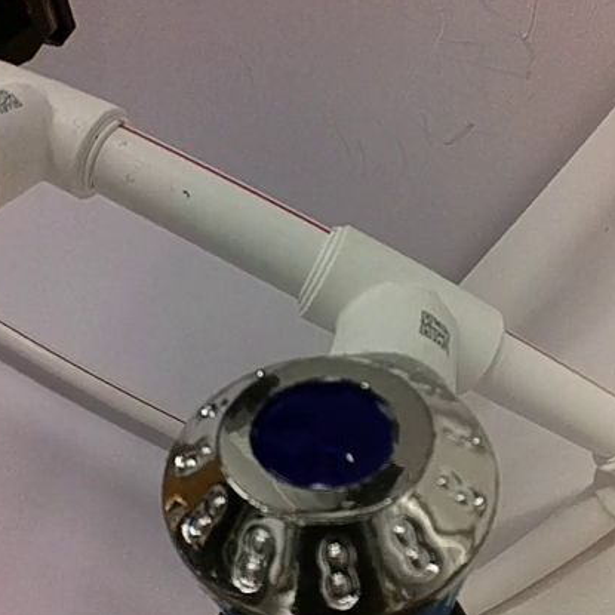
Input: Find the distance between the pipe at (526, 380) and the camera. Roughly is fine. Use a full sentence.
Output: From the lens, the pipe at (526, 380) is about 16 centimetres away.
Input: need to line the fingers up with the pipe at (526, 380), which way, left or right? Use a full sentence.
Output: Compared with the jaws, the pipe at (526, 380) is off to the right.
